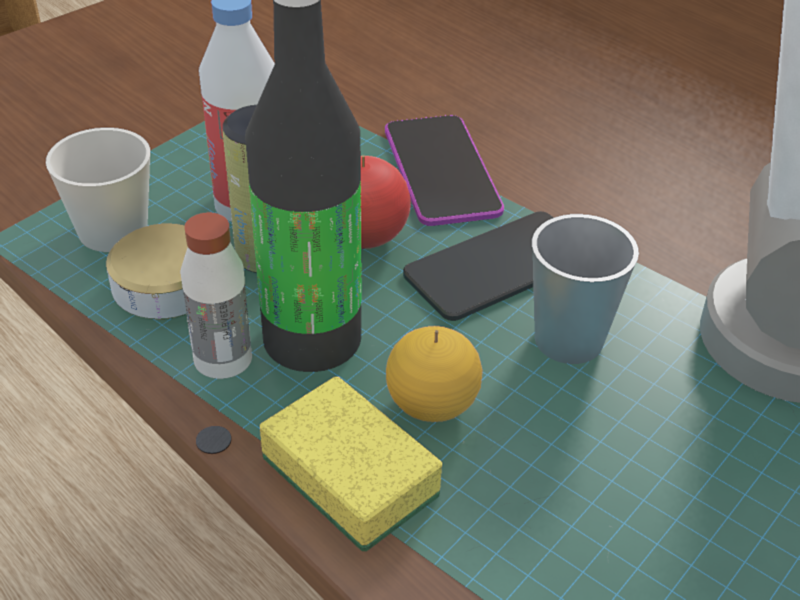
Can you measure the coin near (213, 440) to the cup near (107, 201)?
Around 0.231 m.

point (242, 214) further from lens than the sponge near (351, 462)
Yes.

In this picture, how far from the camera is the coin near (213, 440)?
Around 0.760 m.

Need the closer of the cup near (107, 201) and point (363, 487) to the camera.
Point (363, 487).

what is distance of the phone near (478, 269) to the camera
Around 0.893 m.

What is the depth value of point (193, 574)?
Around 1.584 m.

